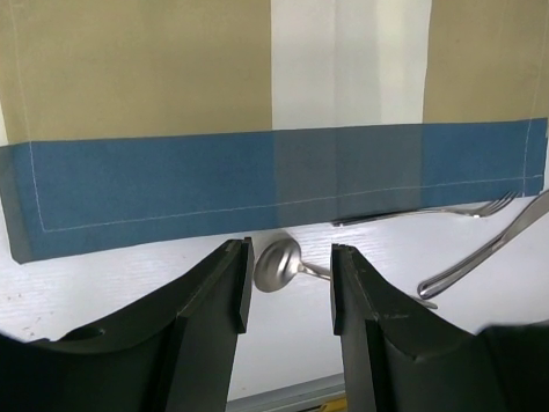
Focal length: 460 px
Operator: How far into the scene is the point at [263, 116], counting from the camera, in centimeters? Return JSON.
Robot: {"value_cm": 34.7}
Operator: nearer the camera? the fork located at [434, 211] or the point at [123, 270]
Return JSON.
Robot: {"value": "point at [123, 270]"}
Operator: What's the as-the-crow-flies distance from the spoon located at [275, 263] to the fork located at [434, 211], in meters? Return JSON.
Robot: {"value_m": 0.160}
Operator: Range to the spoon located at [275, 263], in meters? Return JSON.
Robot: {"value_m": 0.369}
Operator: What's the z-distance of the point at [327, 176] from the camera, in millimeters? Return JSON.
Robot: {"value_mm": 375}
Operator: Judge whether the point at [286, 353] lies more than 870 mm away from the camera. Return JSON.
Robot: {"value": false}
